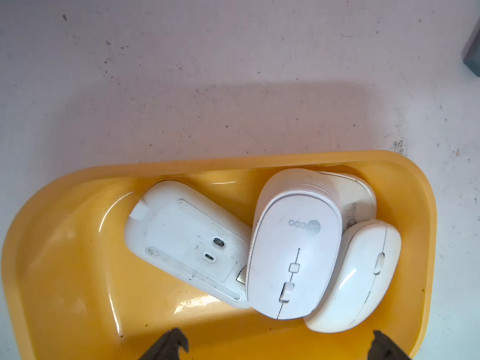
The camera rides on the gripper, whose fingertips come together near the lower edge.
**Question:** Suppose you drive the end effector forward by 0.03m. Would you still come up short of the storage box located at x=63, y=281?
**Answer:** Yes.

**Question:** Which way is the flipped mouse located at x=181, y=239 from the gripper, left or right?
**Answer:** Left.

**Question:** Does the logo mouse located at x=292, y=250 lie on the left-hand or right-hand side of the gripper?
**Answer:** Right.

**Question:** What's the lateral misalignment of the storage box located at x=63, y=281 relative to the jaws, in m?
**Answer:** Left by 0.126m.

